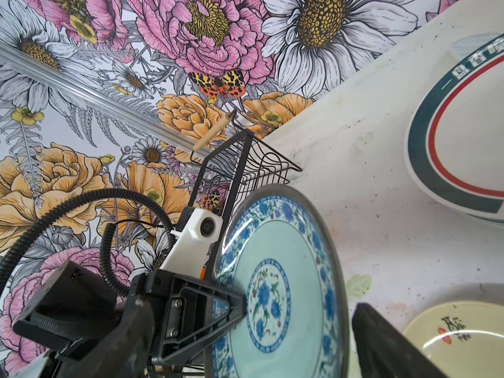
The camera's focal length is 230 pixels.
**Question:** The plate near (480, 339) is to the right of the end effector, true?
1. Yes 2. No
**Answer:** 1. Yes

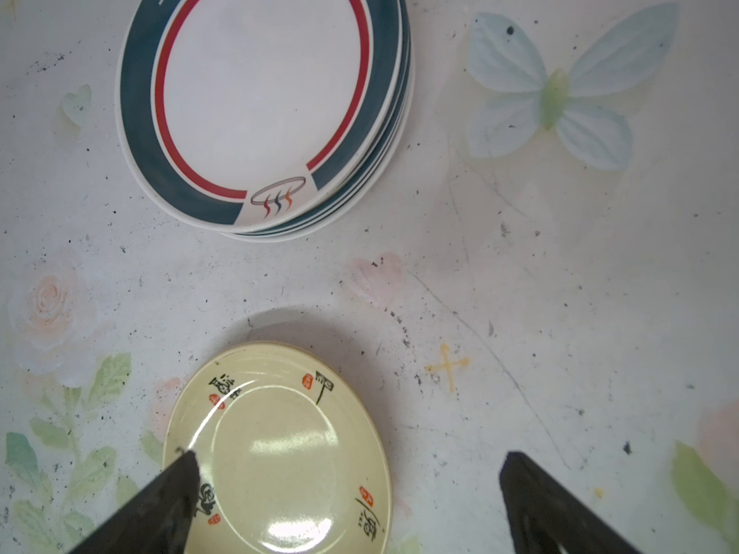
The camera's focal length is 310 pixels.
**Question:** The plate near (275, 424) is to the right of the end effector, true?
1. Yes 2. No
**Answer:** 2. No

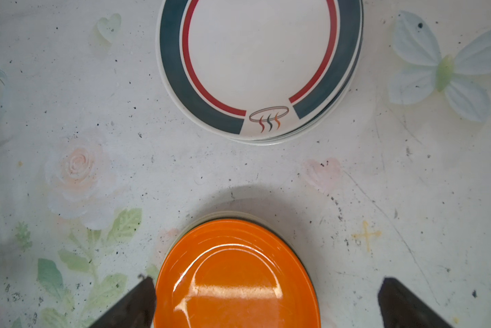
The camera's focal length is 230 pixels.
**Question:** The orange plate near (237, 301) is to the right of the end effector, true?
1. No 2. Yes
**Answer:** 1. No

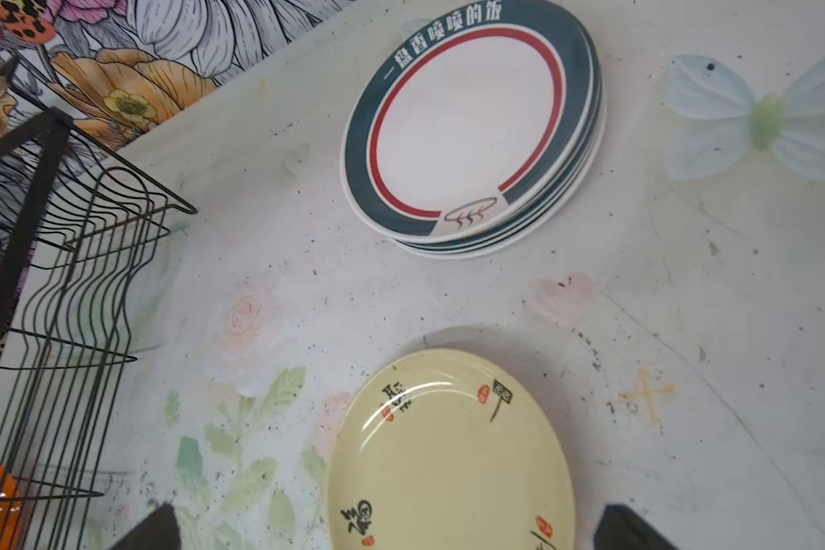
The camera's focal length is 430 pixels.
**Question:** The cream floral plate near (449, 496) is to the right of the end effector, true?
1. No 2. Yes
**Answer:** 2. Yes

